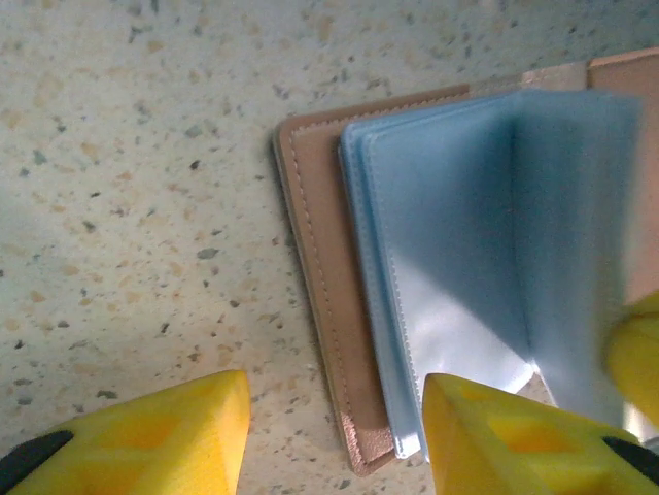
Question: Estimate the distance from the camera to the spot at pixel (x=282, y=150).
Answer: Close to 9.3 cm.

Question: How much distance separates the camera from the spot at pixel (x=123, y=394)?
Answer: That's 9.1 cm.

Question: What depth does the camera see the spot at pixel (x=379, y=84) at?
Answer: About 10.3 cm.

Question: Out of the spot at pixel (x=236, y=451) and the spot at pixel (x=627, y=58), which one is the farther away?
Answer: That's the spot at pixel (x=627, y=58).

Question: Quick one: depth of the spot at pixel (x=265, y=378)?
Answer: 10.5 cm from the camera.

